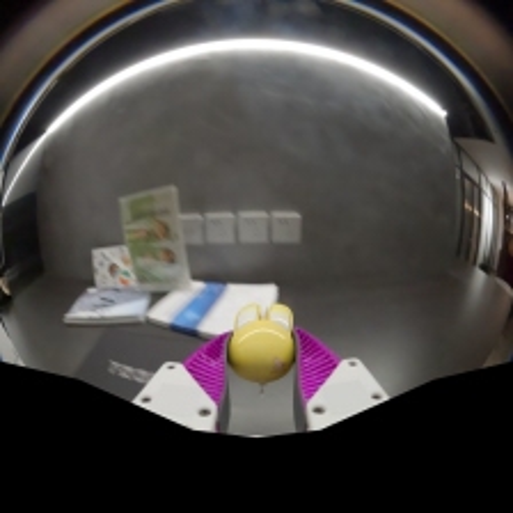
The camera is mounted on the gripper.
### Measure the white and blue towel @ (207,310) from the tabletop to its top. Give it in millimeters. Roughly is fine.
34 millimeters

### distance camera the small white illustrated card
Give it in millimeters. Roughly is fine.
594 millimeters

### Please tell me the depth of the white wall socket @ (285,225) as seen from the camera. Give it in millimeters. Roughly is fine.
610 millimeters

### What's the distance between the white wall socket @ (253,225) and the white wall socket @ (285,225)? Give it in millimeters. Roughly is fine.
99 millimeters

